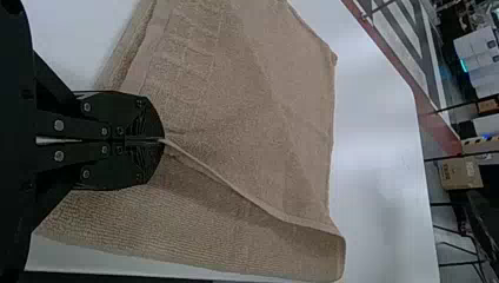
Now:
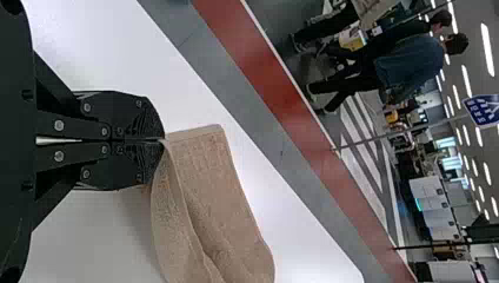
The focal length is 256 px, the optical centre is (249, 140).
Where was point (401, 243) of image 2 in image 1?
[444, 106]
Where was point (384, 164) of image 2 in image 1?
[423, 29]
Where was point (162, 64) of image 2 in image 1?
out of view
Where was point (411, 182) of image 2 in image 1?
[456, 42]
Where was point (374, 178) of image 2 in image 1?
[413, 45]
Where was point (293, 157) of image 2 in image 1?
hidden
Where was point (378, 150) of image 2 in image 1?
[416, 13]
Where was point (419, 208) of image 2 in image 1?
[465, 68]
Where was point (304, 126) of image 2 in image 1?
out of view
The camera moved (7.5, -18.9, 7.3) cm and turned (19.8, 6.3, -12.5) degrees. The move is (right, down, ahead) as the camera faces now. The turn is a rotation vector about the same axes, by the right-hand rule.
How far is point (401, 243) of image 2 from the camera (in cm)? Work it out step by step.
In image 1: (444, 106)
Lens distortion: small
Without the rotation = (444, 106) rotated by (-19.8, -6.3, 12.5) degrees = (403, 233)
Disparity in y = 233 - 243 = -10 px
Pixels from centre = 233 - 140 = 93 px
Depth = (focal length * move down - pixels from centre * move ahead) / disparity = (256 * (-18.9) - 93 * 7.3) / (-10) = (-4838.4 - 678.9) / (-10) = -5517.3 / (-10) = 551.7 cm
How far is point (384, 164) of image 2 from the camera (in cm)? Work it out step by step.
In image 1: (423, 29)
Lens distortion: small
Without the rotation = (423, 29) rotated by (-19.8, -6.3, 12.5) degrees = (384, 159)
Disparity in y = 159 - 164 = -5 px, too small to triangulate
Depth: about 658.5 cm
